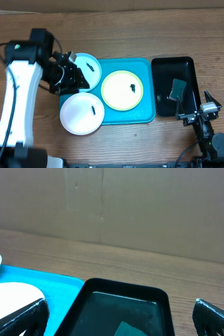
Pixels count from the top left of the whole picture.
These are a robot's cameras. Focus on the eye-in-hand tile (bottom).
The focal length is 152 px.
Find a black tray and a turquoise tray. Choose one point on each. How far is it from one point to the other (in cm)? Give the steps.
Black tray: at (126, 288), depth ≈ 35.9 cm
Turquoise tray: at (60, 291), depth ≈ 36.3 cm
Offset across the image ≈ 15.7 cm
Depth offset = 36.3 - 35.9 = 0.4 cm
Straight-line distance = √(offset across the image² + depth offset²) = √(15.7² + 0.4²) = 15.7 cm
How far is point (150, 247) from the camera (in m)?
0.625
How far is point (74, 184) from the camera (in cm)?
56.6
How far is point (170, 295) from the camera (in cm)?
39.5
